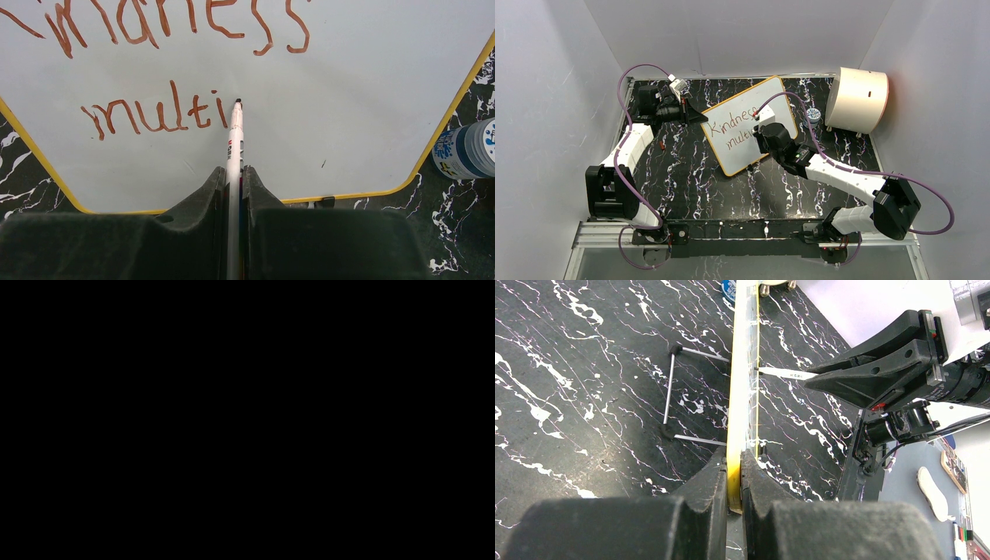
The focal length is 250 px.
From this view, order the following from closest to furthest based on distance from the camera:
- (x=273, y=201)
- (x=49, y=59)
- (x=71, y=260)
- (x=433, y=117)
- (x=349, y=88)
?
(x=71, y=260) → (x=273, y=201) → (x=49, y=59) → (x=349, y=88) → (x=433, y=117)

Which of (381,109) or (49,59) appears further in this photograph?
(381,109)

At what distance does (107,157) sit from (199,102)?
0.320 feet

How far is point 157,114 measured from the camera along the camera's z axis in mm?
192

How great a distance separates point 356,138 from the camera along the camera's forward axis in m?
0.225

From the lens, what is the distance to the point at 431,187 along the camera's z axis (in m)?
0.320

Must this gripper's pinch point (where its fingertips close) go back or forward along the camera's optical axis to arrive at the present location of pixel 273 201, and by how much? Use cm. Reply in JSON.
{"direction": "back", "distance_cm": 5.6}

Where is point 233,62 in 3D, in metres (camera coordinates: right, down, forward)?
(-0.010, -0.054, 0.170)

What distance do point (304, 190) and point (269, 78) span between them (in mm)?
136

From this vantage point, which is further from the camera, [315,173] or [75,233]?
[315,173]

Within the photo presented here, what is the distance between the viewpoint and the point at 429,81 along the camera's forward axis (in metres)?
0.192

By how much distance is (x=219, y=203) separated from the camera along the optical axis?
98 mm

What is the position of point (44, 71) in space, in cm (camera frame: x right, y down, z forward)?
(-13.3, -4.6, 16.3)

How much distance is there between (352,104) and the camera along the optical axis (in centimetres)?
20.0

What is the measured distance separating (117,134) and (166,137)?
38mm

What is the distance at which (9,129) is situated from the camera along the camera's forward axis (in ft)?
0.961

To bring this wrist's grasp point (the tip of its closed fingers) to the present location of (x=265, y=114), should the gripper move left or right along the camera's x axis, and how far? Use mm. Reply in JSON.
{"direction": "right", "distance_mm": 22}

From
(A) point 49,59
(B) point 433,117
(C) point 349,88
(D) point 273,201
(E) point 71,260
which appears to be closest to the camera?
(E) point 71,260

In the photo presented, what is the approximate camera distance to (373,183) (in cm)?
26.6

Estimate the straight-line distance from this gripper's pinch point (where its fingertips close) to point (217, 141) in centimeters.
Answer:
6.9

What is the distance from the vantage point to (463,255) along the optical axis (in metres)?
0.304

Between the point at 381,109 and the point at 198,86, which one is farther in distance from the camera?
the point at 381,109

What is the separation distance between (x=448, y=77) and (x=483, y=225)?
243 mm

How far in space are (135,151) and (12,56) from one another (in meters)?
0.098

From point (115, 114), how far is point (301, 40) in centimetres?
14.4

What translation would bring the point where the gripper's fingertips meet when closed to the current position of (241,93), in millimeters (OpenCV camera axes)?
(3, -54, 37)

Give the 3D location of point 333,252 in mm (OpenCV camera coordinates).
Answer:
(10, 13, 30)
